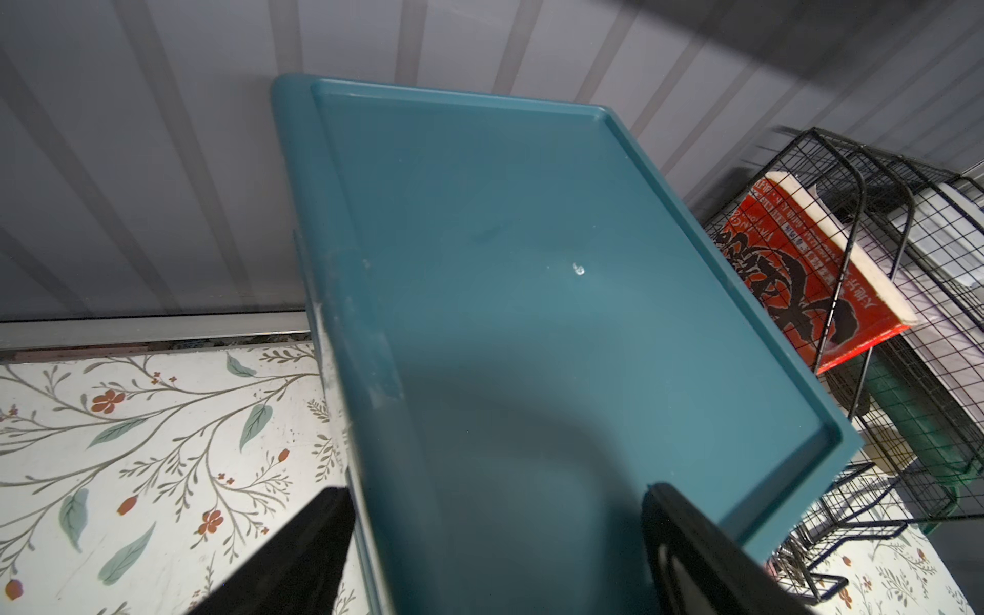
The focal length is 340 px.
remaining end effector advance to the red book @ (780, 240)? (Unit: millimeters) 223
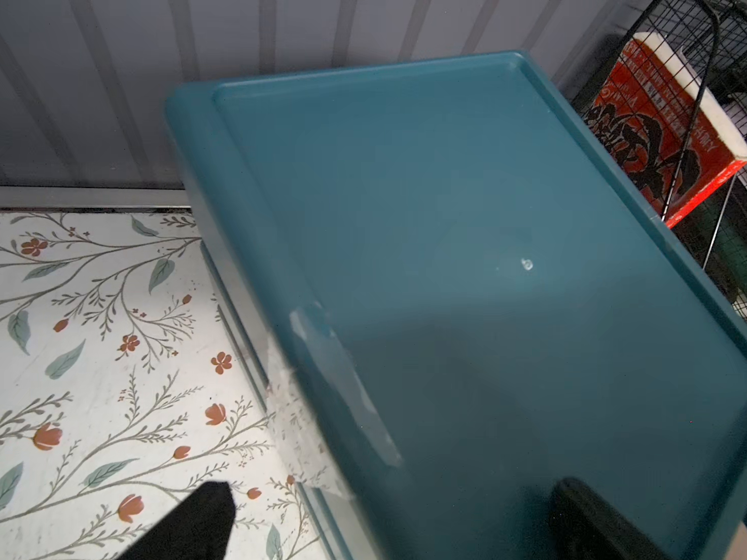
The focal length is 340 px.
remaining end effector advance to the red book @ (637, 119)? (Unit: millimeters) 284
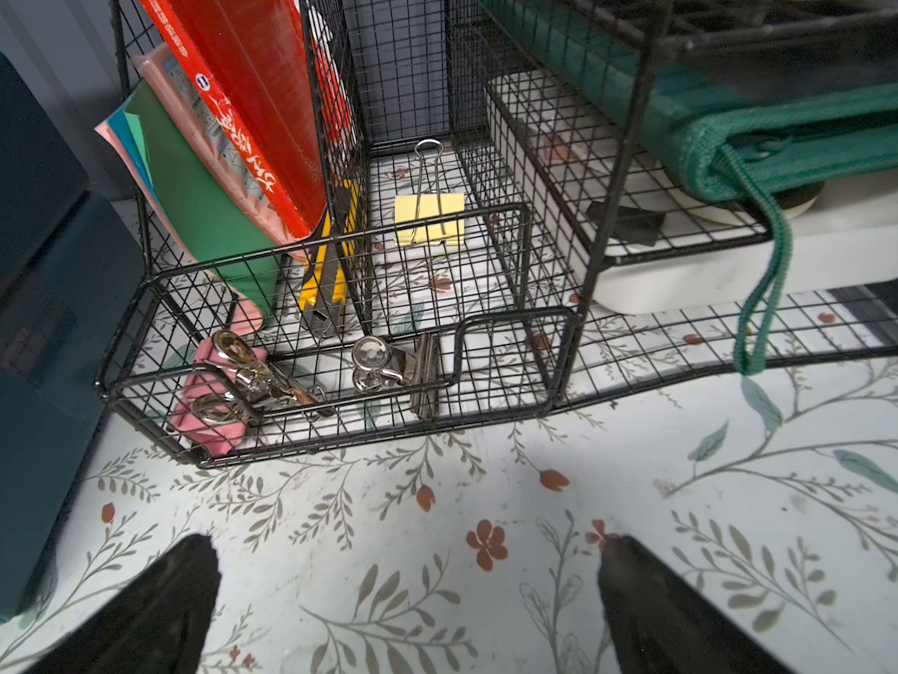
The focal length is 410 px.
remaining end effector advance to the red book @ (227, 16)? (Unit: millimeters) 202
